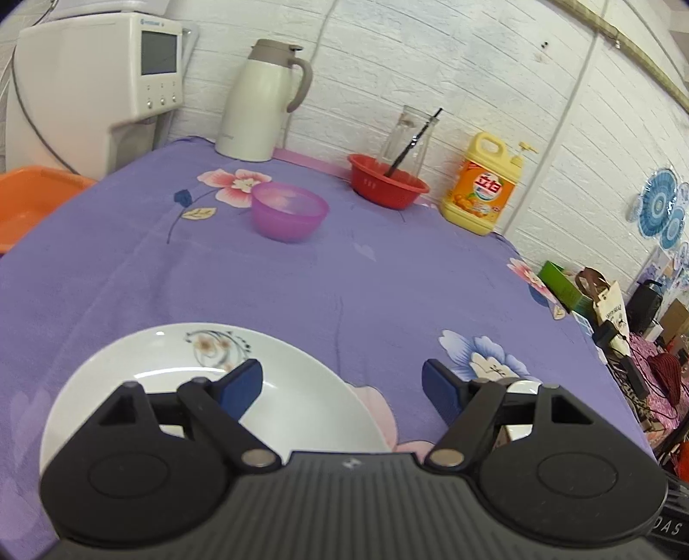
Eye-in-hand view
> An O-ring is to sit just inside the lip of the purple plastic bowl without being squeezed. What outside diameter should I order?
9.2 centimetres
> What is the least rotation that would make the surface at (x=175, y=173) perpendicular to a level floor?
90°
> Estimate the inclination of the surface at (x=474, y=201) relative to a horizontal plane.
90°
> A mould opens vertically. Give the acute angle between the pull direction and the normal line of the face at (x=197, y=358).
42°
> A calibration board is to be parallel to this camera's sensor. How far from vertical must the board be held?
32°
